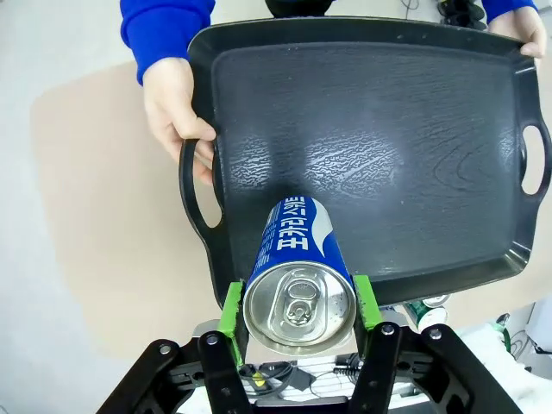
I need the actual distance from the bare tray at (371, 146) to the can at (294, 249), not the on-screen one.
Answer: Approximately 19.1 cm
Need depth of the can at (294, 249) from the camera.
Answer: Approximately 13.8 cm
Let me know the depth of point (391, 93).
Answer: Approximately 27.4 cm
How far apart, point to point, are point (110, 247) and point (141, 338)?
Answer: Approximately 20.7 cm
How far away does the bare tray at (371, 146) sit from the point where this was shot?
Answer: Approximately 29.0 cm
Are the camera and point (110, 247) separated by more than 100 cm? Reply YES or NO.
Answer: NO
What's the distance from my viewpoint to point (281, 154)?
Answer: Approximately 29.3 cm
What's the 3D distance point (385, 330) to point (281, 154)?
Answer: Approximately 21.6 cm
